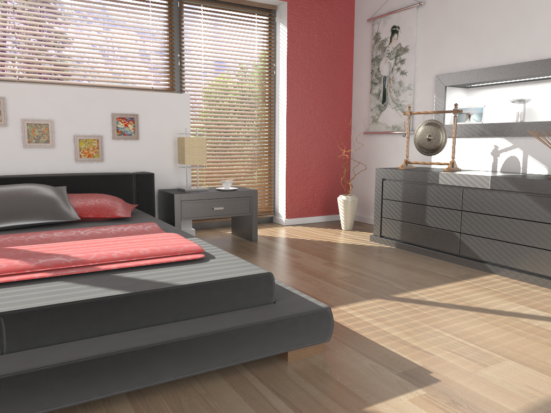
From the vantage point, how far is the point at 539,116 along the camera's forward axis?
3.51m

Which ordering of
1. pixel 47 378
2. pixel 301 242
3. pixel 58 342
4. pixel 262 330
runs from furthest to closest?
pixel 301 242
pixel 262 330
pixel 58 342
pixel 47 378

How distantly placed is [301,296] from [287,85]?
9.84 feet

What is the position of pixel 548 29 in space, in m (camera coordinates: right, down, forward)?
(1.81, -1.18, 3.17)

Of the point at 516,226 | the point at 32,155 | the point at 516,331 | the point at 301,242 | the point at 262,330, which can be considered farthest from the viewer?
the point at 301,242

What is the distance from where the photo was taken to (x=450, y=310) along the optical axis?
91.7 inches

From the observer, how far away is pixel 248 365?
1.73 metres

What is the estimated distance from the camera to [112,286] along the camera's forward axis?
1.64 meters

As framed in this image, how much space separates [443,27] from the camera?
12.8 ft

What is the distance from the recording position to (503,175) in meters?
3.07

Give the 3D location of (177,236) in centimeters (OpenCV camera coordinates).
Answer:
(-46, 14, 226)

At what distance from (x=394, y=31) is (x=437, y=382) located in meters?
3.53

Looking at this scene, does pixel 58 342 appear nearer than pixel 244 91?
Yes

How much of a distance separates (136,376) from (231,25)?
3.70 metres

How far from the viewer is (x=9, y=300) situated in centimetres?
150

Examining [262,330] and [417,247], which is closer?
[262,330]

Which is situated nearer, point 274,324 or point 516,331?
point 274,324

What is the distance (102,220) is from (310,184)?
7.62 ft

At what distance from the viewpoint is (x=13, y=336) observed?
1.40 metres

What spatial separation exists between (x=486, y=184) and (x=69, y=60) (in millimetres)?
3174

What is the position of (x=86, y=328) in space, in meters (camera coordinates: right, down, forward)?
(-0.60, 0.39, 1.51)

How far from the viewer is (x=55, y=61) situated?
372 centimetres

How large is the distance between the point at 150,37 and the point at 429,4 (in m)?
2.35
